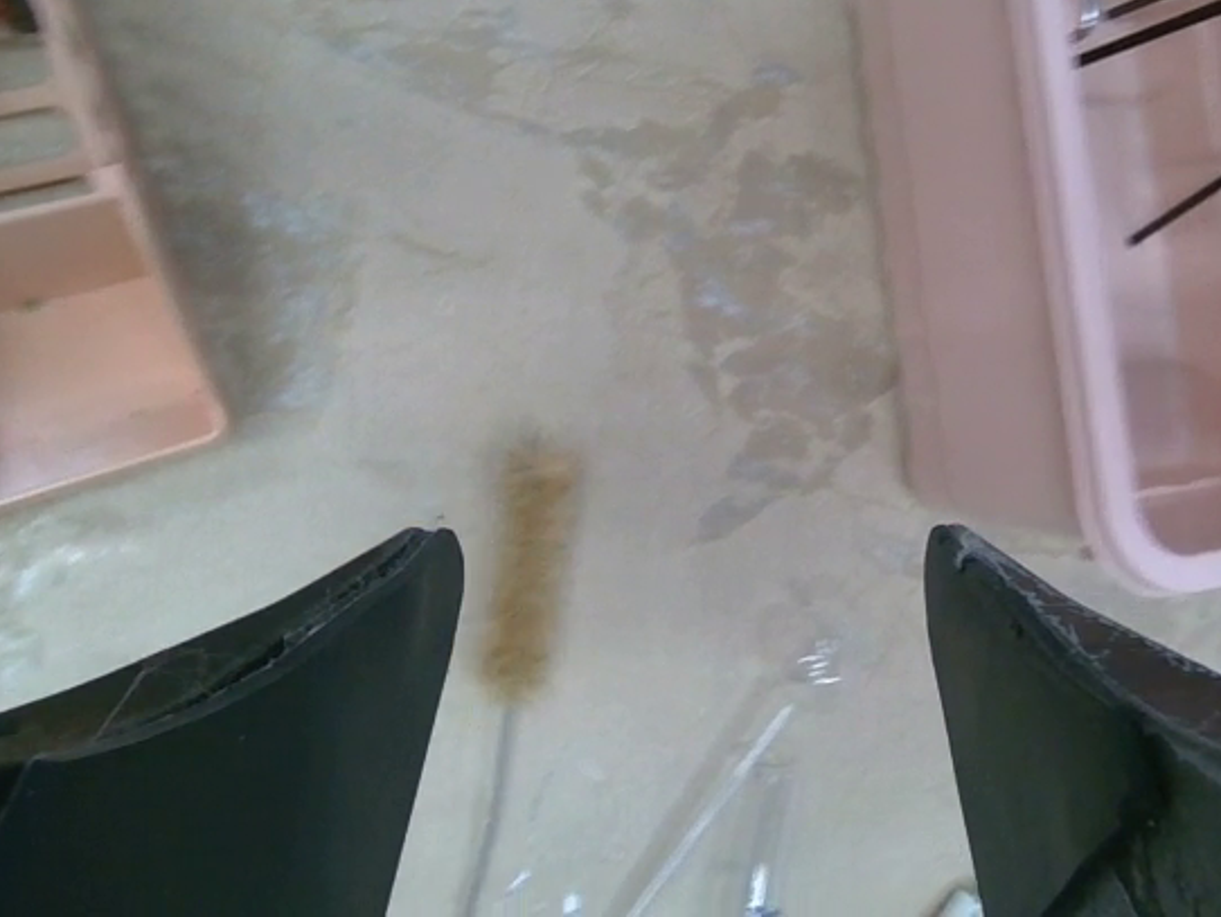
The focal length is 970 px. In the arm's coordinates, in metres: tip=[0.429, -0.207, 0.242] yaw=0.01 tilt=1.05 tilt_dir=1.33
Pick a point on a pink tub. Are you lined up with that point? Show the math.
Pink tub: pixel (1152, 404)
Spot straight below the gripper: (470, 547)
Error right in the picture ≈ 0.325 m
Error up in the picture ≈ 0.071 m
Picture right, in the arm's axes = (cos(yaw), sin(yaw)) = (cos(0.01), sin(0.01)) = (1.000, 0.010)
Picture up, in the arm's axes = (-sin(yaw), cos(yaw)) = (-0.010, 1.000)
Move = error right * picture right + error up * picture up = 0.325 * (1.000, 0.010) + 0.071 * (-0.010, 1.000) = (0.324, 0.074) m
Target = tip + move = (0.429, -0.207) + (0.324, 0.074) = (0.753, -0.133) m
Distance to move = sqrt(0.324^2 + 0.074^2) = 0.332 m
Lined up (within 0.02 m)? 0.332 >= 0.02, so no
